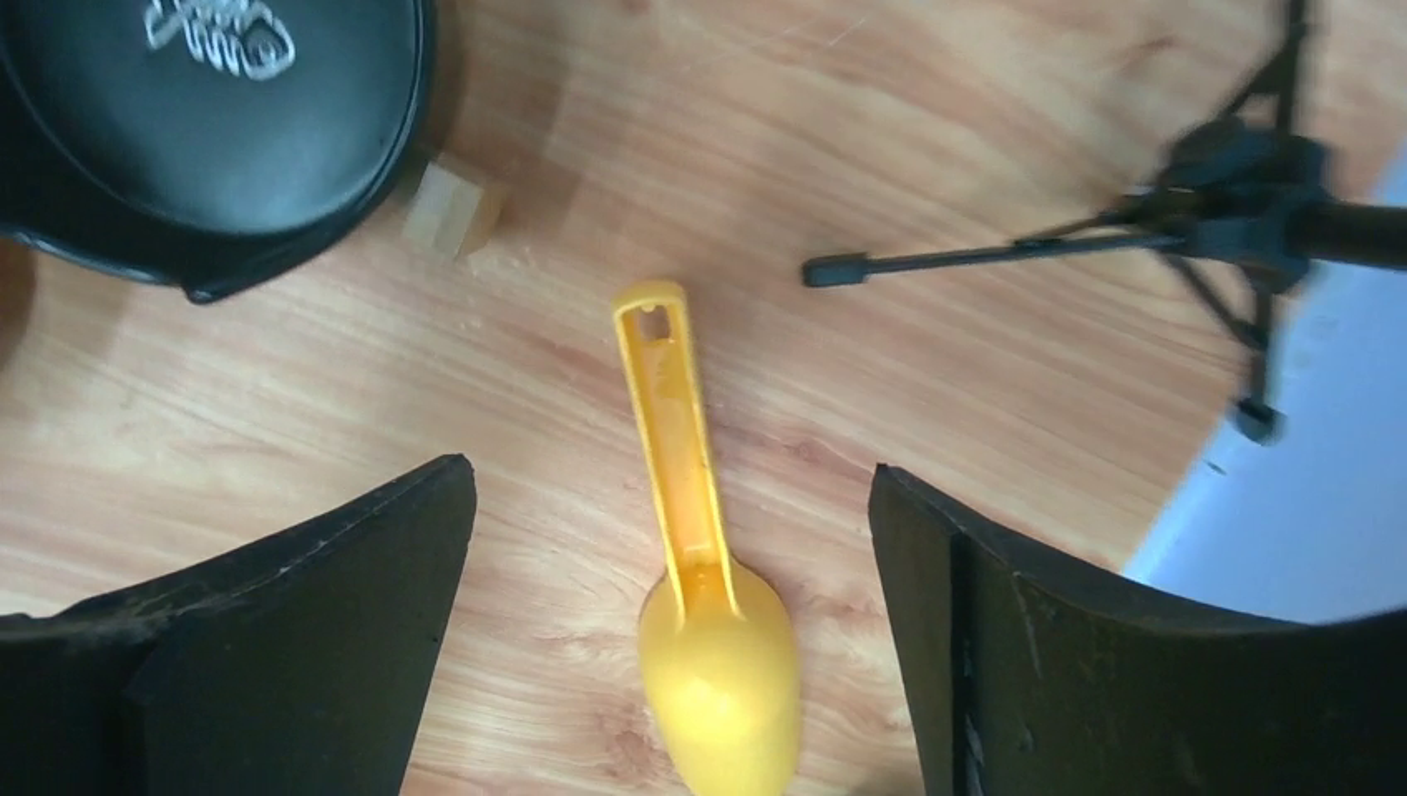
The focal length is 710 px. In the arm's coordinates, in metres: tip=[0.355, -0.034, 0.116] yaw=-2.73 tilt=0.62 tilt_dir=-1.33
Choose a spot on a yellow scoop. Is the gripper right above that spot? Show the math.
Yellow scoop: pixel (720, 667)
Where the gripper would land: (649, 384)
Error right in the picture ~ 0.021 m
Error up in the picture ~ -0.097 m
Picture right, in the arm's axes = (cos(yaw), sin(yaw)) = (cos(-2.73), sin(-2.73)) = (-0.916, -0.400)
Picture up, in the arm's axes = (-sin(yaw), cos(yaw)) = (0.400, -0.916)
Move = error right * picture right + error up * picture up = 0.021 * (-0.916, -0.400) + (-0.097) * (0.400, -0.916) = (-0.058, 0.080) m
Goal = tip + move = (0.355, -0.034) + (-0.058, 0.080) = (0.297, 0.046) m
Length of the move = sqrt((-0.058)**2 + 0.080**2) = 0.099 m
Lined up (within 0.02 m)? 0.099 >= 0.02, so no
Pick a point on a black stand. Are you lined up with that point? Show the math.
Black stand: pixel (1238, 206)
Where the gripper would land: (649, 384)
Error right in the picture ~ 0.153 m
Error up in the picture ~ 0.054 m
Picture right, in the arm's axes = (cos(yaw), sin(yaw)) = (cos(-2.73), sin(-2.73)) = (-0.916, -0.400)
Picture up, in the arm's axes = (-sin(yaw), cos(yaw)) = (0.400, -0.916)
Move = error right * picture right + error up * picture up = 0.153 * (-0.916, -0.400) + 0.054 * (0.400, -0.916) = (-0.119, -0.111) m
Goal = tip + move = (0.355, -0.034) + (-0.119, -0.111) = (0.236, -0.145) m
Length of the move = sqrt((-0.119)**2 + (-0.111)**2) = 0.163 m
Lined up (within 0.02 m)? 0.163 >= 0.02, so no
